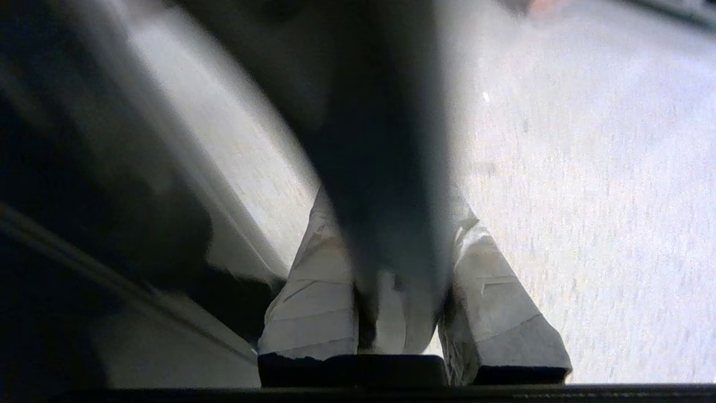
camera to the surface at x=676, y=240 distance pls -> roughly 300 millimeters
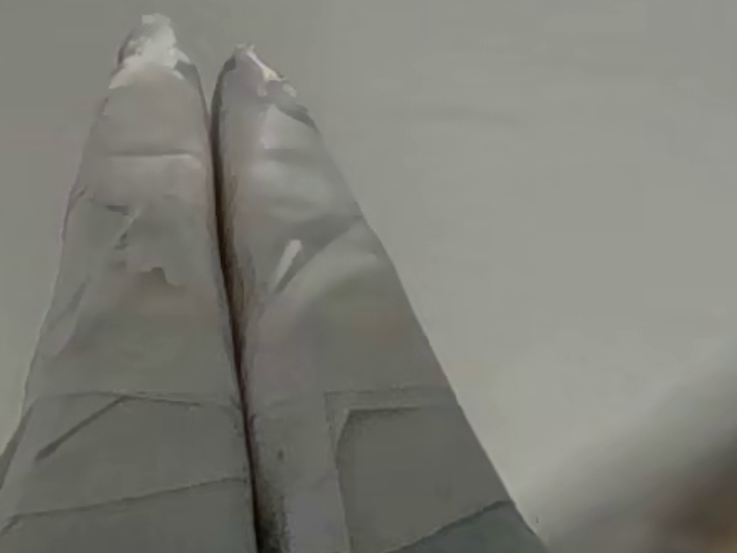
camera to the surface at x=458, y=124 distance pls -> roughly 662 millimeters
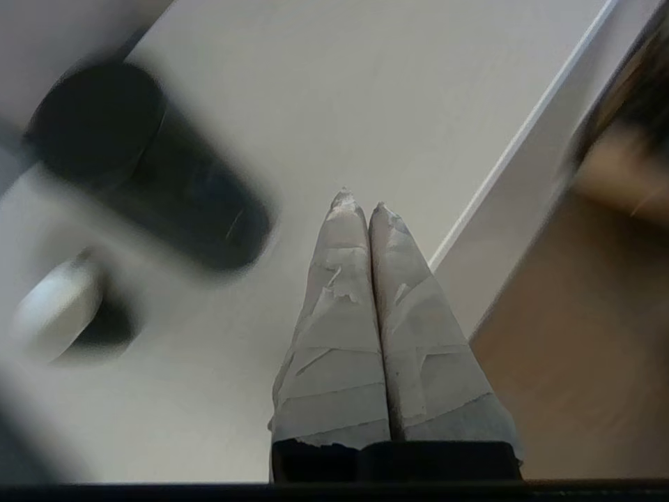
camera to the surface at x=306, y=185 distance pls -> roughly 520 millimeters
